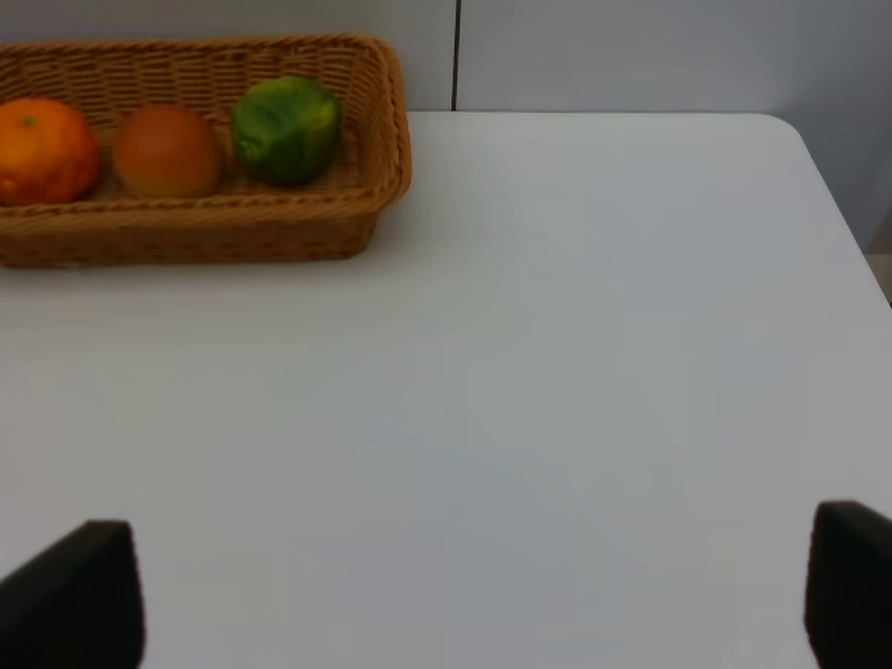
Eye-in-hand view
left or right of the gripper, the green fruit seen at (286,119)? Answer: left
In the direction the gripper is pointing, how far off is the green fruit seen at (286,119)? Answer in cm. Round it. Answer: 43 centimetres
